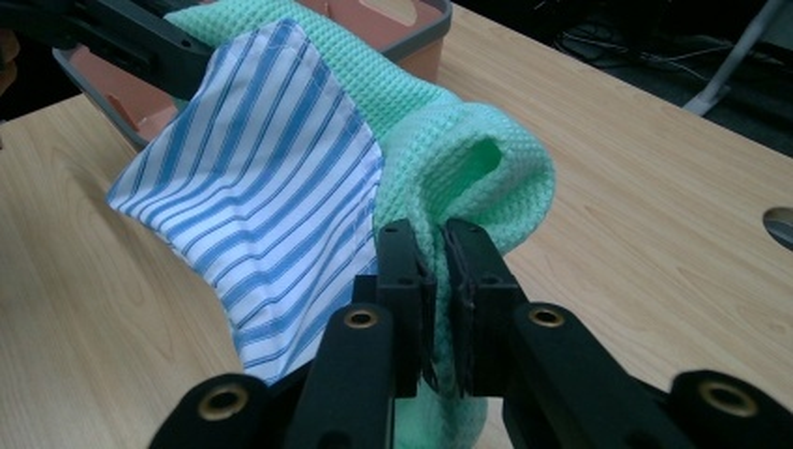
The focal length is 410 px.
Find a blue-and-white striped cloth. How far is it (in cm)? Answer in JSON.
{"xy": [249, 184], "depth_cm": 12.9}
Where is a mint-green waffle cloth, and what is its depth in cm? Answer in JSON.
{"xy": [470, 165], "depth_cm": 9.6}
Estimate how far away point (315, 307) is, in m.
0.101
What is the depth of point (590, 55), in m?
1.686
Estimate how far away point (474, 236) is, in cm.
9.2
